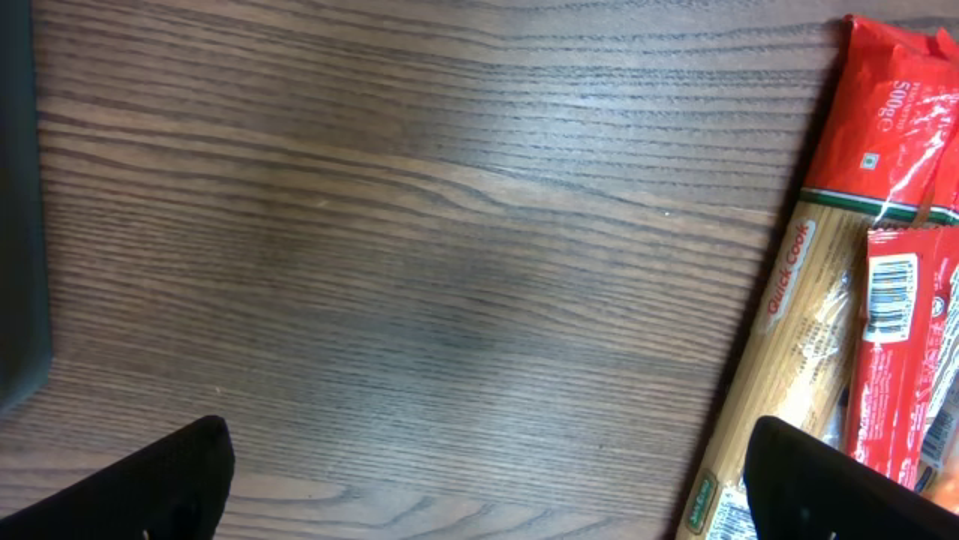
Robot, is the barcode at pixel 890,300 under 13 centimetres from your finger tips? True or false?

false

